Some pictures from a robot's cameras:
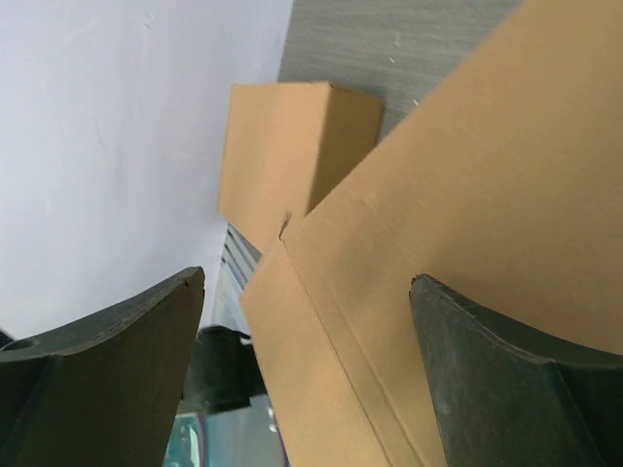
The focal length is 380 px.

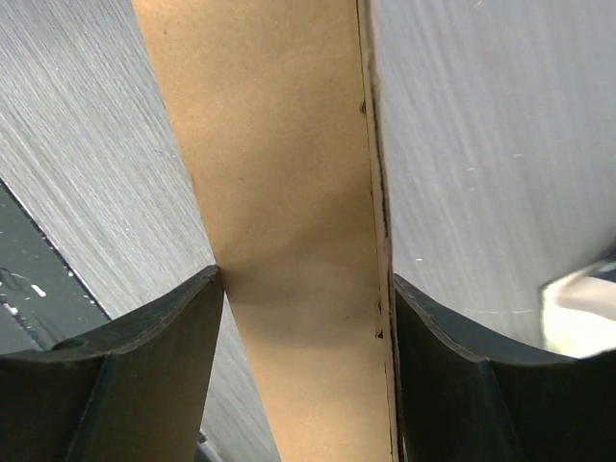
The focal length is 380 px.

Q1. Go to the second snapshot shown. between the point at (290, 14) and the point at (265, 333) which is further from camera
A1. The point at (265, 333)

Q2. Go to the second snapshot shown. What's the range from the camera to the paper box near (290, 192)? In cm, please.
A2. About 11.8 centimeters

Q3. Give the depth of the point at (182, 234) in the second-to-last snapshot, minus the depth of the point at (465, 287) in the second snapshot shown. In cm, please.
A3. 24.3 centimeters

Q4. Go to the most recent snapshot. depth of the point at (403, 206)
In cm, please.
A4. About 38.1 centimeters

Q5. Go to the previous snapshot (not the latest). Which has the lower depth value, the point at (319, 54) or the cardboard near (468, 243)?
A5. The cardboard near (468, 243)

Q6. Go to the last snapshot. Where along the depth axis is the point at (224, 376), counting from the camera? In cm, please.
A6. About 38.4 centimeters

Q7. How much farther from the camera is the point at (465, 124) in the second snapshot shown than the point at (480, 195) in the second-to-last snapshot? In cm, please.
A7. 22.1 centimeters

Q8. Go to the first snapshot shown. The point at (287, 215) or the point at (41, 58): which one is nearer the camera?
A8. The point at (287, 215)

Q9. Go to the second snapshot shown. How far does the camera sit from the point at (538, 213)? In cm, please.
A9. About 42.2 centimeters

